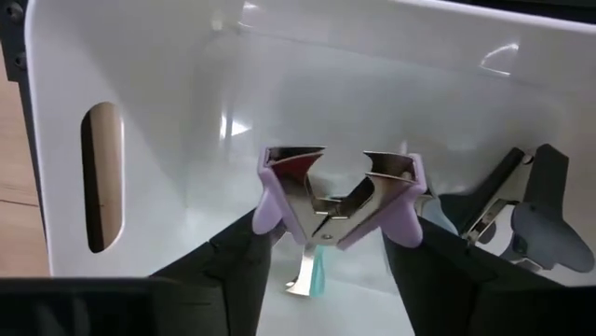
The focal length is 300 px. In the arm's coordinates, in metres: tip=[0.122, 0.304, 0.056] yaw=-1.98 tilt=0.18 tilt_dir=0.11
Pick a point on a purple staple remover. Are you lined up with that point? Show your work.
Purple staple remover: pixel (326, 220)
Spot straight below the gripper: (328, 224)
Gap right in the image ≈ -0.001 m
Gap up in the image ≈ 0.010 m
Image right, in the arm's axes = (cos(yaw), sin(yaw)) = (cos(-1.98), sin(-1.98)) = (-0.398, -0.917)
Image up, in the arm's axes = (-sin(yaw), cos(yaw)) = (0.917, -0.398)
Move = gap right × image right + gap up × image up = -0.001 × (-0.398, -0.917) + 0.010 × (0.917, -0.398) = (0.010, -0.003) m
Target = tip + move = (0.122, 0.304) + (0.010, -0.003) = (0.132, 0.301) m
Length of the move = √(0.010² + (-0.003)²) = 0.010 m
Lined up (within 0.02 m)? 0.010 < 0.02, so yes
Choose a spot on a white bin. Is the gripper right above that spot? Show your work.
White bin: pixel (230, 76)
Spot straight below the gripper: (328, 224)
Gap right in the image ≈ -0.051 m
Gap up in the image ≈ 0.058 m
Image right, in the arm's axes = (cos(yaw), sin(yaw)) = (cos(-1.98), sin(-1.98)) = (-0.398, -0.917)
Image up, in the arm's axes = (-sin(yaw), cos(yaw)) = (0.917, -0.398)
Move = gap right × image right + gap up × image up = -0.051 × (-0.398, -0.917) + 0.058 × (0.917, -0.398) = (0.073, 0.024) m
Target = tip + move = (0.122, 0.304) + (0.073, 0.024) = (0.195, 0.328) m
Length of the move = √(0.073² + 0.024²) = 0.077 m
Lined up (within 0.02 m)? 0.077 ≥ 0.02, so no
